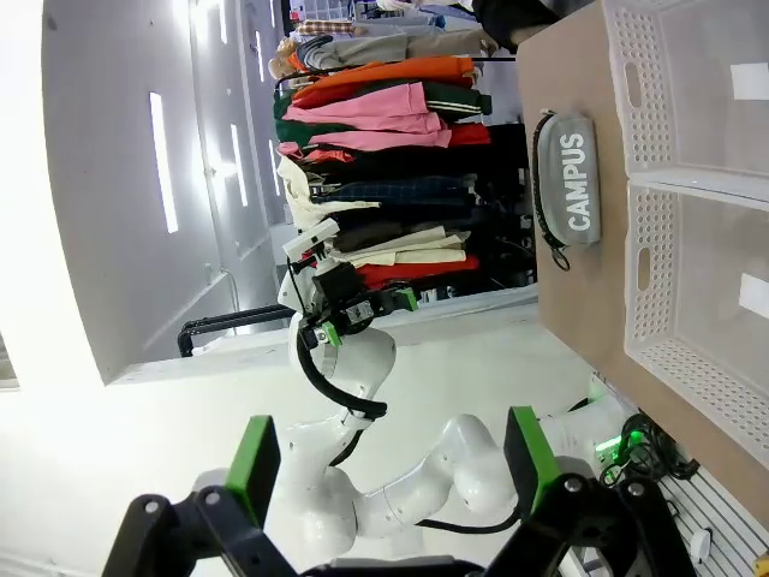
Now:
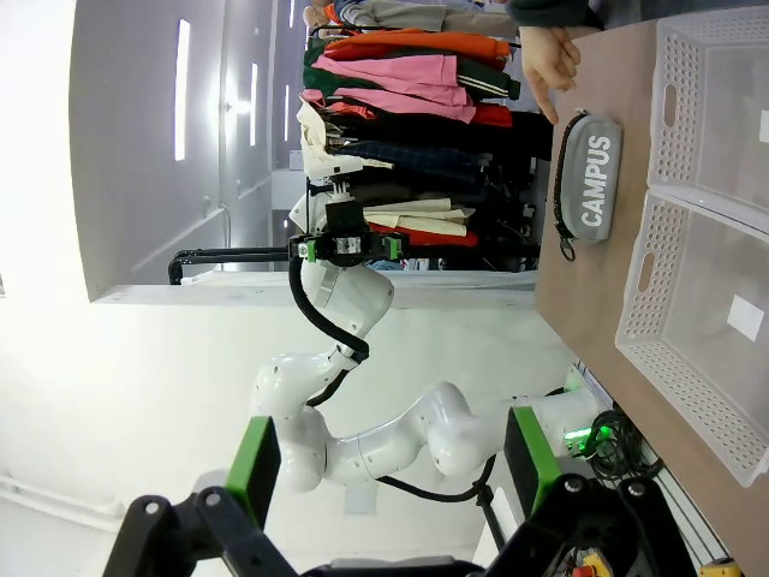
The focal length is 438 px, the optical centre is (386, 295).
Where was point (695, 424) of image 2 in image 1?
[722, 425]
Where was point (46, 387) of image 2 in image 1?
[75, 474]
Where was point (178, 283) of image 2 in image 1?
[189, 354]
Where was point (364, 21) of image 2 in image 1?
[329, 63]
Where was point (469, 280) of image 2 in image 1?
[478, 304]
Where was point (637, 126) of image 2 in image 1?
[607, 115]
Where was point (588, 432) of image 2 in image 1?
[618, 440]
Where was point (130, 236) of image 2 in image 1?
[135, 314]
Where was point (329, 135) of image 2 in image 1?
[312, 184]
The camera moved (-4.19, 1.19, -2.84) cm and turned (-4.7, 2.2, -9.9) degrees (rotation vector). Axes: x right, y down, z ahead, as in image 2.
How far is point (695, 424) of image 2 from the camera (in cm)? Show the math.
Match in image 1: (722, 425)
Lens distortion: too large to triangulate
Depth by eye ≈ 35.9 cm
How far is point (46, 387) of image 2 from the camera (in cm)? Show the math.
Match in image 1: (75, 474)
Lens distortion: too large to triangulate
Depth by eye ≈ 188.2 cm
